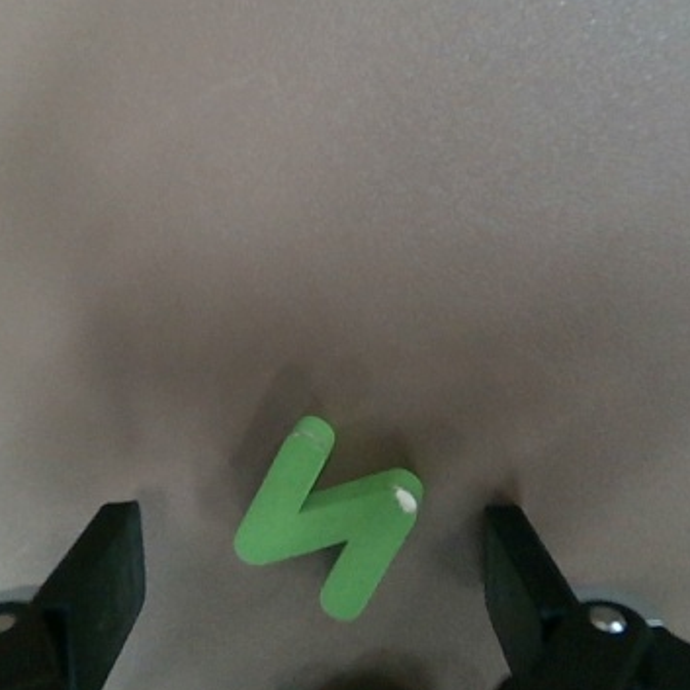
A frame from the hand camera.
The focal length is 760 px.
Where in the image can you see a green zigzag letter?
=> [323, 515]
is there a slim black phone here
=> nope
